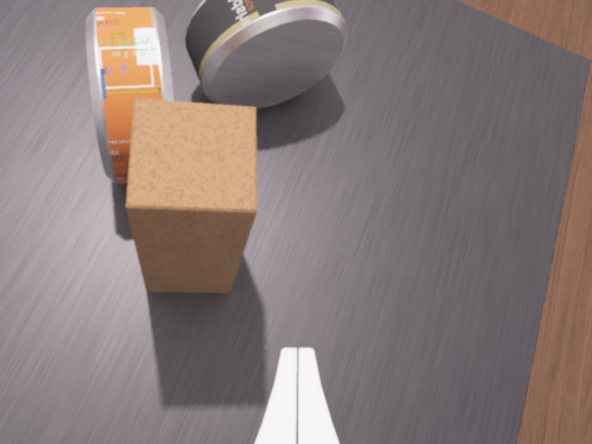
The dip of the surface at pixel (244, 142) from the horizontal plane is 0 deg.
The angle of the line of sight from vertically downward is 23 deg.
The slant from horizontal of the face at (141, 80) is 21 deg.
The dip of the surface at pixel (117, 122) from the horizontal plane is 47 deg.
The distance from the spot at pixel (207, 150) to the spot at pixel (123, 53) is 8.1 cm.
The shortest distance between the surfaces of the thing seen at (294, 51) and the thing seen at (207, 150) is 6.0 cm.
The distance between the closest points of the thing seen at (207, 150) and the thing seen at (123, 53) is 0.7 cm.
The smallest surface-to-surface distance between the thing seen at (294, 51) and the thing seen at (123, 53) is 1.1 cm.
